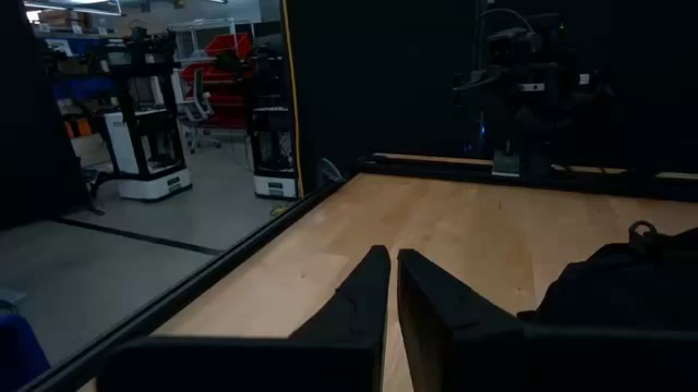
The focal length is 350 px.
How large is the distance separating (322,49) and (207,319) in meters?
1.307

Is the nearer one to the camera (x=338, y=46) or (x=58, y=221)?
(x=338, y=46)

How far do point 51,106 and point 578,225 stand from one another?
11.296 ft

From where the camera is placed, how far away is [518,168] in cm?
71.0

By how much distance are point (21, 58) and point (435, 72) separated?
2.931m

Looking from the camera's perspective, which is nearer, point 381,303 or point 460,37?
point 381,303

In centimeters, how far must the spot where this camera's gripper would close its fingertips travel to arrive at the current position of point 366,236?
42.4

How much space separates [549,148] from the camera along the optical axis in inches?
26.60

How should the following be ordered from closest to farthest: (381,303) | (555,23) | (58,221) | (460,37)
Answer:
(381,303) < (555,23) < (460,37) < (58,221)

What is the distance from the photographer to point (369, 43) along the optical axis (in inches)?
52.55

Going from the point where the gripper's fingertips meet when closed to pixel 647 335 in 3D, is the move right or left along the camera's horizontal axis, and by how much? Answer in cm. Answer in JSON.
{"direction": "right", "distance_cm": 1.9}

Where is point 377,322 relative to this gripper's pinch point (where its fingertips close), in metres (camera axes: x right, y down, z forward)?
(-0.006, 0.002, -0.049)

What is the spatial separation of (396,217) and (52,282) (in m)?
2.341

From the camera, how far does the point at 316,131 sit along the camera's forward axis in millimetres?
1593

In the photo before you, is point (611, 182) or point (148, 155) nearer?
point (611, 182)

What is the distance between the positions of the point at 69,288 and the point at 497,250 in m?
2.349

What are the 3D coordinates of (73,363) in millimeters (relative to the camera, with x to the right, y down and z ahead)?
(-240, 141, 301)

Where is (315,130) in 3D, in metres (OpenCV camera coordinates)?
(-0.163, -0.317, 1.594)

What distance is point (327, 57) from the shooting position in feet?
4.735

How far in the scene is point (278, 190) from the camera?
3.030 metres

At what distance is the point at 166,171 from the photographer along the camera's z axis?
313.0 centimetres

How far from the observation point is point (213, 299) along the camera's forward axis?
40.2cm

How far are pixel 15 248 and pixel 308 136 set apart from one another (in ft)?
7.761

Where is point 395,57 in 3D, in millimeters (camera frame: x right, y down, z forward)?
(161, -530, 1301)

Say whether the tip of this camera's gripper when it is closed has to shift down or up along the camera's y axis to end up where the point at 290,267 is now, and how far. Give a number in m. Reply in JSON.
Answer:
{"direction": "down", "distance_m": 0.069}

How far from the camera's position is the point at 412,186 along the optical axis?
72.8 cm

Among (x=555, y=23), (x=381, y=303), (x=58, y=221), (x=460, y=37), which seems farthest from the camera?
(x=58, y=221)
